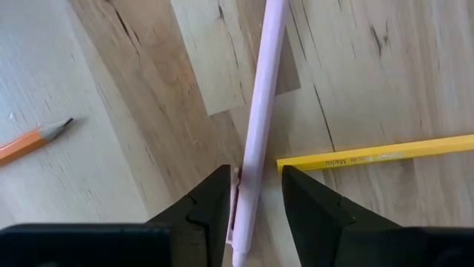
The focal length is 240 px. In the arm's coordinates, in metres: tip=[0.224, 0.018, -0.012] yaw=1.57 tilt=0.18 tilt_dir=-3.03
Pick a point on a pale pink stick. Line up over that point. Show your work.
Pale pink stick: at (261, 96)
Spot straight below the gripper: (260, 177)
Gap right in the image ≈ -0.001 m
Gap up in the image ≈ 0.037 m
Image right, in the arm's axes = (cos(yaw), sin(yaw)) = (cos(1.57), sin(1.57)) = (0.001, 1.000)
Image up, in the arm's axes = (-sin(yaw), cos(yaw)) = (-1.000, 0.001)
Move = gap right × image right + gap up × image up = -0.001 × (0.001, 1.000) + 0.037 × (-1.000, 0.001) = (-0.037, -0.001) m
Target = tip + move = (0.224, 0.018) + (-0.037, -0.001) = (0.187, 0.017) m
Length of the move = √((-0.037)² + (-0.001)²) = 0.037 m
Lined up already (within 0.02 m)? 0.037 ≥ 0.02, so no
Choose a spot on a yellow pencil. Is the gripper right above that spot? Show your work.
Yellow pencil: at (378, 151)
Spot straight below the gripper: (260, 177)
Gap right in the image ≈ 0.054 m
Gap up in the image ≈ 0.011 m
Image right, in the arm's axes = (cos(yaw), sin(yaw)) = (cos(1.57), sin(1.57)) = (0.001, 1.000)
Image up, in the arm's axes = (-sin(yaw), cos(yaw)) = (-1.000, 0.001)
Move = gap right × image right + gap up × image up = 0.054 × (0.001, 1.000) + 0.011 × (-1.000, 0.001) = (-0.011, 0.054) m
Target = tip + move = (0.224, 0.018) + (-0.011, 0.054) = (0.213, 0.072) m
Length of the move = √((-0.011)² + 0.054²) = 0.055 m
Lined up (within 0.02 m)? 0.055 ≥ 0.02, so no
